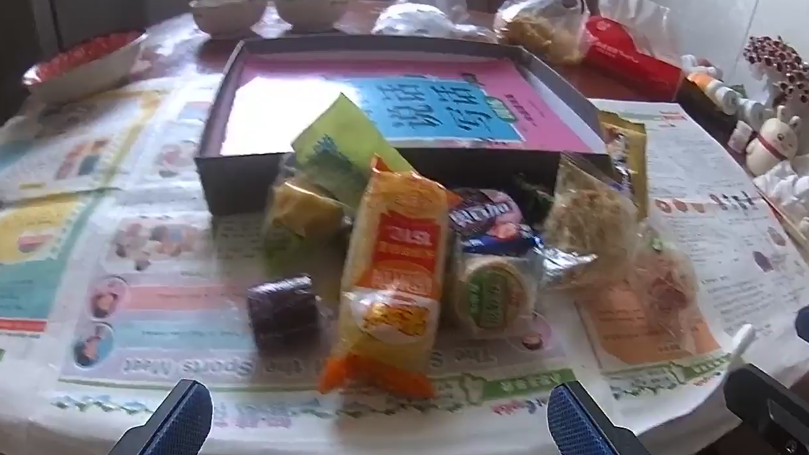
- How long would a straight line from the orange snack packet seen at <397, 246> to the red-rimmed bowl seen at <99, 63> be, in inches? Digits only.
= 15.6
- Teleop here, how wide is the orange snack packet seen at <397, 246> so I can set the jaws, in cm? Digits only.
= 3.8
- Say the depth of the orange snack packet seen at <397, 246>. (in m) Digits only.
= 0.159
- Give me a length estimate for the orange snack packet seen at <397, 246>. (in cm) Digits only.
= 8.8
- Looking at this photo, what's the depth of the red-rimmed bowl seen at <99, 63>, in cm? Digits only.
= 30.6
